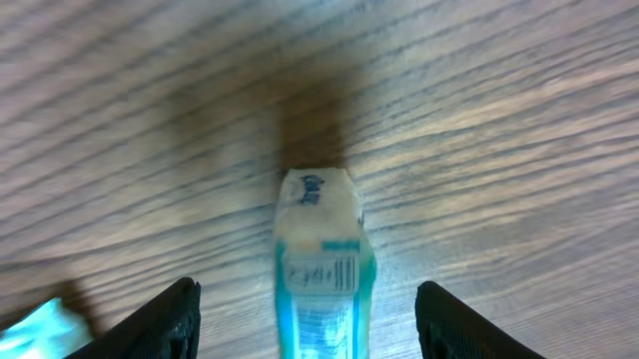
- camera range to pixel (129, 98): 11.1 cm
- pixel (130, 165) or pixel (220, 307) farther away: pixel (220, 307)
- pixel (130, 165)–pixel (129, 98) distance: 2.5 cm
